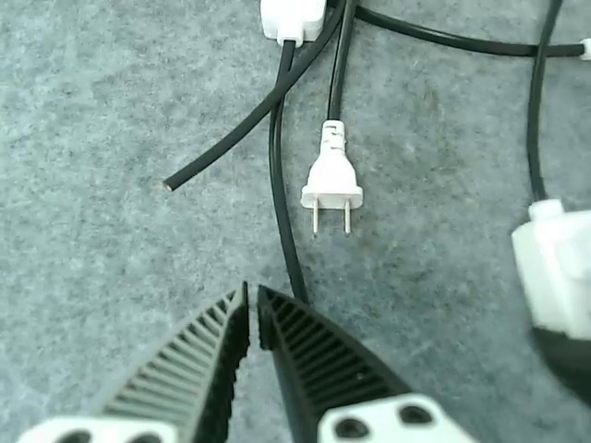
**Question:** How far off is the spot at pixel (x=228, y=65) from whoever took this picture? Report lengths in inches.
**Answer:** 6.9 in.

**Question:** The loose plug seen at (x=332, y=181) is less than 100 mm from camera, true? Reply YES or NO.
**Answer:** NO.

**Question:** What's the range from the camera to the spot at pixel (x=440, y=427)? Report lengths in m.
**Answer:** 0.072 m.

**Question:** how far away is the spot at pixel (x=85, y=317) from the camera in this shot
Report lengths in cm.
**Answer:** 16.1 cm.

